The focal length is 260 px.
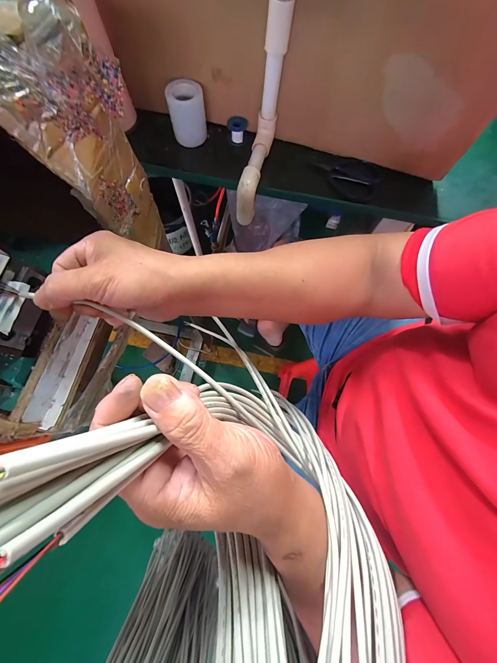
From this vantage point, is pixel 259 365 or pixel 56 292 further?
pixel 259 365

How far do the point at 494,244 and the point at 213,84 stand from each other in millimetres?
399

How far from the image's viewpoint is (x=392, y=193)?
39.3cm

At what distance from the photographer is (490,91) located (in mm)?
294

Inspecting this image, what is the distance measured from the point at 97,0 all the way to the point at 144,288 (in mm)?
379

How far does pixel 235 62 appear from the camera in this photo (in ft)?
1.095

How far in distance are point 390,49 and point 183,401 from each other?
0.412m

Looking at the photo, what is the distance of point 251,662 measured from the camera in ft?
0.478

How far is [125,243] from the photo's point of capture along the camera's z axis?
0.220 metres

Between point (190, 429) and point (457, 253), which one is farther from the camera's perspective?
point (457, 253)

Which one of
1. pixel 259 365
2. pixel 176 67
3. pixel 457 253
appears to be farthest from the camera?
pixel 259 365

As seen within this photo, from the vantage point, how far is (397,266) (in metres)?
0.274

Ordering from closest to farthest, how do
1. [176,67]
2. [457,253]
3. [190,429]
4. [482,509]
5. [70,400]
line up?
[190,429] → [482,509] → [457,253] → [70,400] → [176,67]

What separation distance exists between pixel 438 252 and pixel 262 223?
2.520 feet

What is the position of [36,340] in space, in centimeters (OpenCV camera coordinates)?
(-20.6, 0.9, 25.7)

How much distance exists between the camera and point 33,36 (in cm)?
17.6

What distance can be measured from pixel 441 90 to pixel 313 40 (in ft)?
0.513

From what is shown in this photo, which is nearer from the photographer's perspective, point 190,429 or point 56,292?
point 190,429

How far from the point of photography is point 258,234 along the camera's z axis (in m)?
0.955

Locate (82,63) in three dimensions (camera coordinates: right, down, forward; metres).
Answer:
(-0.123, -0.199, 0.197)

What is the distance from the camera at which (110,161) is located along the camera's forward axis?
259mm

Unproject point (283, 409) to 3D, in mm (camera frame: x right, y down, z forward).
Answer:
(47, 104, 356)

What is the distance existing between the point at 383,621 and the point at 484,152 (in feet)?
2.038
